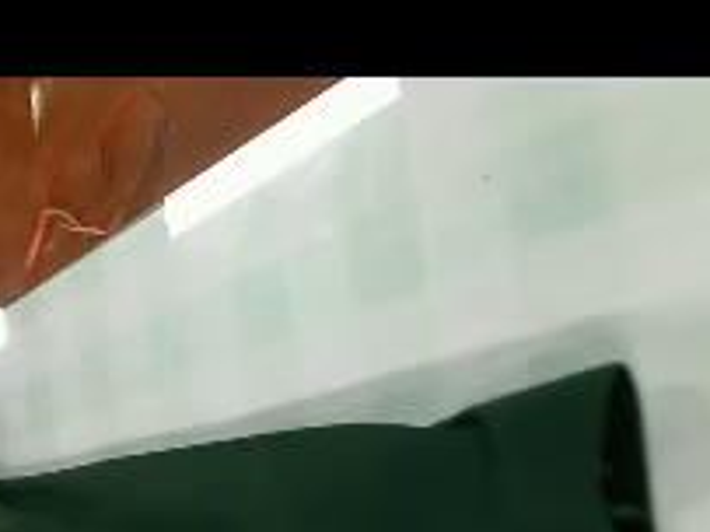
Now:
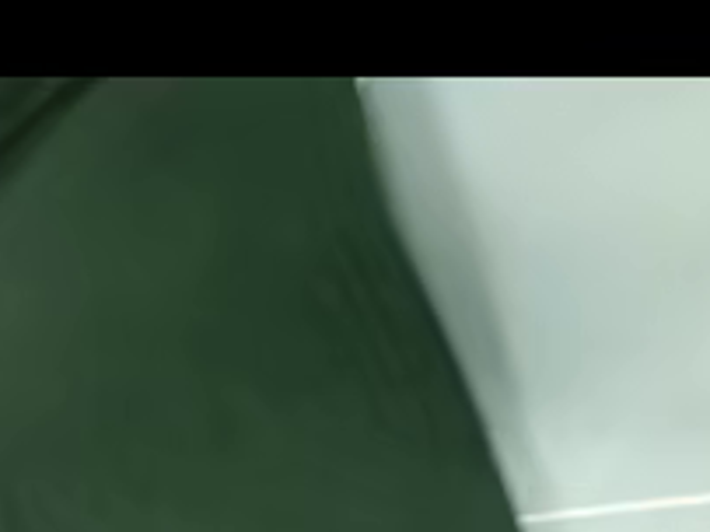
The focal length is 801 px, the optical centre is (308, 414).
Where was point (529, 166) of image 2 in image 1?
out of view
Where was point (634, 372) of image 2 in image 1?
out of view
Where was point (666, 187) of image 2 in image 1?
out of view
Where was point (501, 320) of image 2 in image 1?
out of view
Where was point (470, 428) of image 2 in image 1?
out of view
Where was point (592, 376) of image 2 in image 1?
out of view
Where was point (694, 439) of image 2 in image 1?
out of view
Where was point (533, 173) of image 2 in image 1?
out of view
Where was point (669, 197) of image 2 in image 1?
out of view
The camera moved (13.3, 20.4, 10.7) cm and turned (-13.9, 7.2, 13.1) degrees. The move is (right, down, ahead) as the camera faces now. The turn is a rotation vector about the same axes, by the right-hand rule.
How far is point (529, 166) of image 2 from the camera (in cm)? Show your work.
Match in image 1: out of view, so can't triangulate
Estimated depth ≈ 18.0 cm
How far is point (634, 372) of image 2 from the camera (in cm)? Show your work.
Match in image 1: out of view, so can't triangulate
Estimated depth ≈ 18.4 cm
